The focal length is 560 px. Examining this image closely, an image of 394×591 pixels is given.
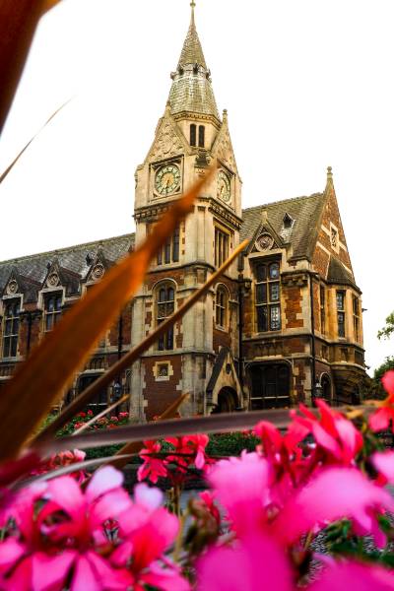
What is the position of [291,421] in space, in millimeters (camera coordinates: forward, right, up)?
(772, 130, -173)

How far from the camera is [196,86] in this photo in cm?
2473

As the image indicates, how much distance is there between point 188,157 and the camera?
22.0 m

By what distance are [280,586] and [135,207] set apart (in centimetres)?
2298

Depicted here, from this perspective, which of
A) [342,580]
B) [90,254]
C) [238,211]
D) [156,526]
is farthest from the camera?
[90,254]

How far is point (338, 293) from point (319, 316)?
6.13 ft

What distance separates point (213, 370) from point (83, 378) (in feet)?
23.8

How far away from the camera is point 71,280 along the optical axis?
89.4 feet

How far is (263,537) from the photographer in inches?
12.6

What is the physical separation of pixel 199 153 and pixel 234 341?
772cm

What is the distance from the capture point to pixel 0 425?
0.54 meters

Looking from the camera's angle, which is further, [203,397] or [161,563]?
[203,397]

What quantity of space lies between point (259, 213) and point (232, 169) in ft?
10.9

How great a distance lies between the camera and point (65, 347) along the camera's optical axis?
542 mm

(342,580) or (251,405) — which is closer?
(342,580)

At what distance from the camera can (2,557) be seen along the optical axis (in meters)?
0.54

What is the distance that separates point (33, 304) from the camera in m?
27.7

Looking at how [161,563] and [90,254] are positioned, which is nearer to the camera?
[161,563]

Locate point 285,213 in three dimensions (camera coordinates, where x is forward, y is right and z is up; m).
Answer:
(25.73, 4.05, 3.78)

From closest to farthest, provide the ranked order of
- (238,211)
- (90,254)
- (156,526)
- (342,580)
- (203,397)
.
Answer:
(342,580) < (156,526) < (203,397) < (238,211) < (90,254)

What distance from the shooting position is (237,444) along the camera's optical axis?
1432 cm

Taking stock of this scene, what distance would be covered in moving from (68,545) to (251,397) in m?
21.8

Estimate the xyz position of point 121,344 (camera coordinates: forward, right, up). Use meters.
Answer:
(23.38, -3.14, -2.03)
